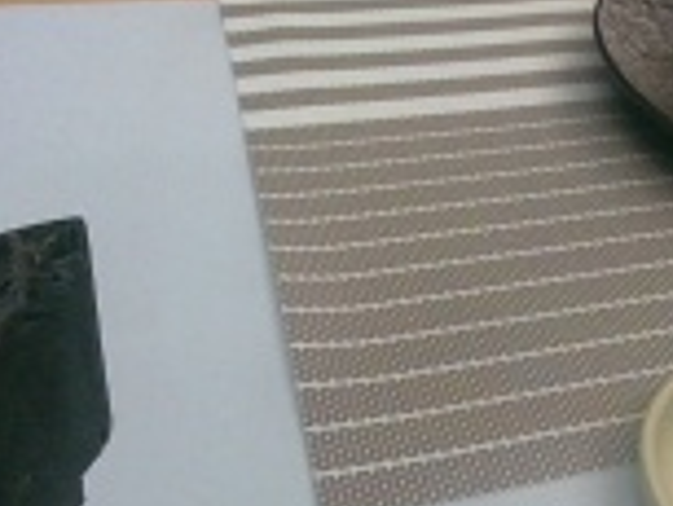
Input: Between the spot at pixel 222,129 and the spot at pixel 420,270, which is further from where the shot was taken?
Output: the spot at pixel 222,129
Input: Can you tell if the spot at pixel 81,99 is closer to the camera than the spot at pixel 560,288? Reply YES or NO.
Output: NO
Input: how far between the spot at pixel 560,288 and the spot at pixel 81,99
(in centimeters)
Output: 17.5 cm
